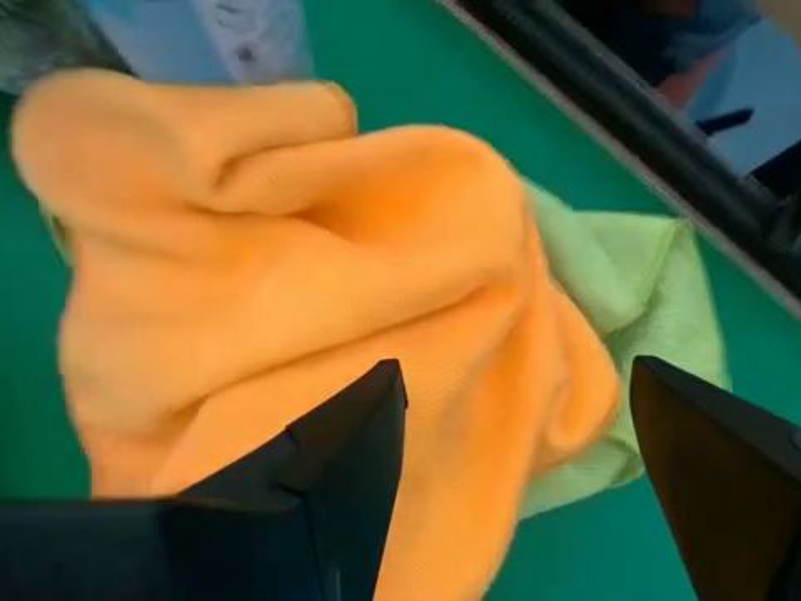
| the light green towel near <641, 286> lateral side | Right |
| gripper move toward the orange towel near <301, 266> | Left: 3 inches, up: 0 inches, forward: 3 inches |
| the light green towel near <641, 286> distance to camera | 9 inches |
